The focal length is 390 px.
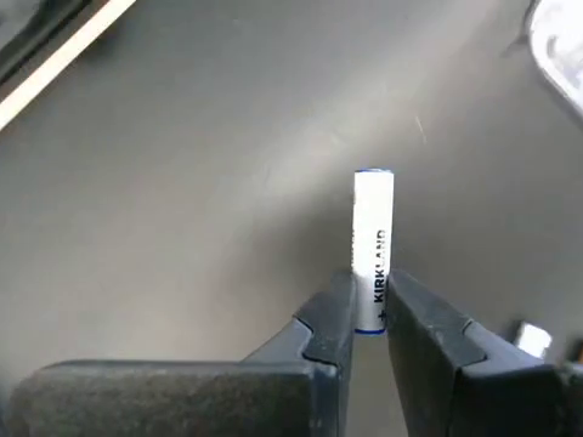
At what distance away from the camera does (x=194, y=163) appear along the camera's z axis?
17.0cm

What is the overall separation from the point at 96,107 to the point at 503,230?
178 millimetres

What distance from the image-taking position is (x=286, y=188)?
0.545ft

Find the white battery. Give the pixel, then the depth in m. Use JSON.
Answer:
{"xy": [374, 253], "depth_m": 0.096}

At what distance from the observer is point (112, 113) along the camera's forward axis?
172 mm

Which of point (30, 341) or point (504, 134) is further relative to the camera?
point (30, 341)

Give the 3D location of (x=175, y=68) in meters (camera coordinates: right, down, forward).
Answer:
(-0.047, -0.062, 0.168)

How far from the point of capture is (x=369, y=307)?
97mm

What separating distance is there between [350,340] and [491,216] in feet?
0.380

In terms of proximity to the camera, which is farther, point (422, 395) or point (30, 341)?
point (30, 341)

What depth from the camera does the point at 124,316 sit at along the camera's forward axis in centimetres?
17.7

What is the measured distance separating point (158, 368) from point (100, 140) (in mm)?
159

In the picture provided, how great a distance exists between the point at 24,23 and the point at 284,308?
14.8 centimetres

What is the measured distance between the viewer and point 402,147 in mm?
160

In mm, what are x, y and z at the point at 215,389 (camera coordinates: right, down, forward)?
(-7, 15, 35)

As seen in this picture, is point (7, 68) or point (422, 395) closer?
point (422, 395)

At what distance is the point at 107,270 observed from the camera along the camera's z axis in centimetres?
17.7

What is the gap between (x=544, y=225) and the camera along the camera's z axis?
0.155 meters
